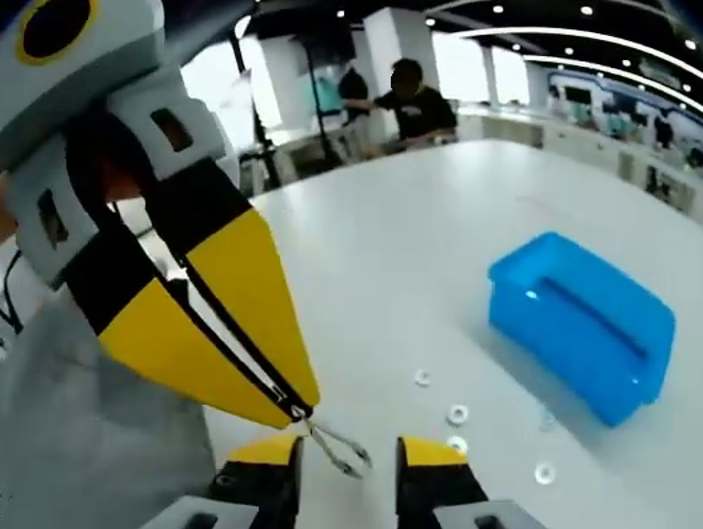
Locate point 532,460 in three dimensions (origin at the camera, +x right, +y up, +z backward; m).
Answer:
(0.118, -0.120, -0.119)

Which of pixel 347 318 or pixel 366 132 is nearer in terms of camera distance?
pixel 347 318

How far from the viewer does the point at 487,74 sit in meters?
4.020

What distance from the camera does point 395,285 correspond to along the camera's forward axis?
29.0cm

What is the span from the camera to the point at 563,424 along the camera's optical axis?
5.20 inches

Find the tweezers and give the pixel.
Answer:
(332, 449)

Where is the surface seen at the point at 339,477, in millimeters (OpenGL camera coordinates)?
(-7, -130, -138)

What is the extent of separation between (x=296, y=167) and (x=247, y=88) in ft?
6.657

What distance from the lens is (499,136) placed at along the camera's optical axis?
8.948 ft

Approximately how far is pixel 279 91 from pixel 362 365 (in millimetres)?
4433

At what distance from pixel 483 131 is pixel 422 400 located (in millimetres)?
3215

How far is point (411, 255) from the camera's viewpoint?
33.4 centimetres

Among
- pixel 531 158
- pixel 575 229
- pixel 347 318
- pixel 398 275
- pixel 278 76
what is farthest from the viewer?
pixel 278 76

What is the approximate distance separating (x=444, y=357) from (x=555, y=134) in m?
2.755

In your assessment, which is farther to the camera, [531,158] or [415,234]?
[531,158]

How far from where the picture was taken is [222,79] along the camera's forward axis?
303.4cm

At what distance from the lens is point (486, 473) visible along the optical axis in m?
0.122

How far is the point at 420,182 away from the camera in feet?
1.865
